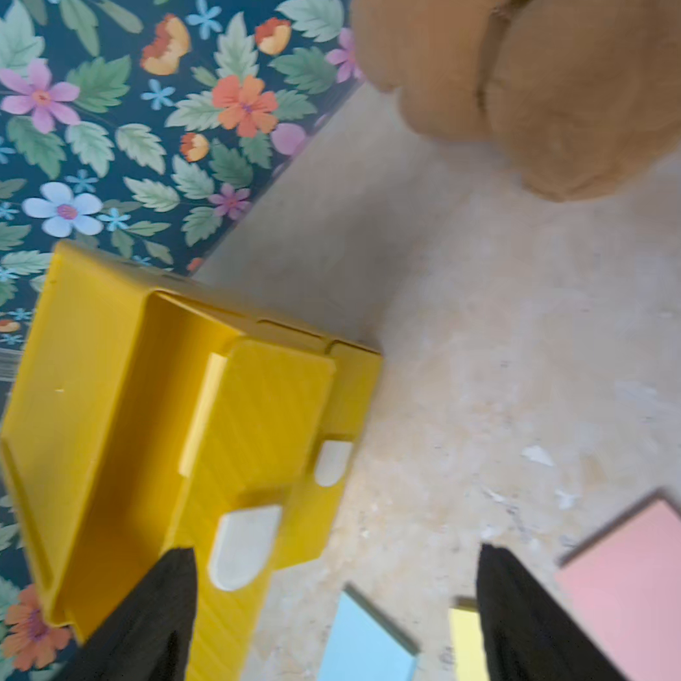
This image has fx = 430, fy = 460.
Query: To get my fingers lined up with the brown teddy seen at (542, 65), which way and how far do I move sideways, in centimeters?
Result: 11.6 centimeters to the right
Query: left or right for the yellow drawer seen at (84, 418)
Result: left
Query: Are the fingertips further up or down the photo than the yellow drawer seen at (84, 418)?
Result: down
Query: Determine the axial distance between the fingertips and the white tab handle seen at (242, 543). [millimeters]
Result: ~78 millimeters
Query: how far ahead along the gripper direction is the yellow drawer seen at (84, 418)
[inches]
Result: ~5.9 inches
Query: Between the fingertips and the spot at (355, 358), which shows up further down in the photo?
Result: the fingertips
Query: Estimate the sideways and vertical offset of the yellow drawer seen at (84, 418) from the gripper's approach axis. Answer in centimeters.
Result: 14.7 centimeters to the left, 7.8 centimeters down
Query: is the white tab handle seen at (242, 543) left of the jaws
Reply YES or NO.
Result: YES
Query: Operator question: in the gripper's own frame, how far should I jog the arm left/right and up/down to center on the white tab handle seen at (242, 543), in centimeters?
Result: 3.9 centimeters to the left, 9.0 centimeters down
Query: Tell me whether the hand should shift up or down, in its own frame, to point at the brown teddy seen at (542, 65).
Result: up
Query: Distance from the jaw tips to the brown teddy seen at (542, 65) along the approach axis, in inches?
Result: ~8.2 inches
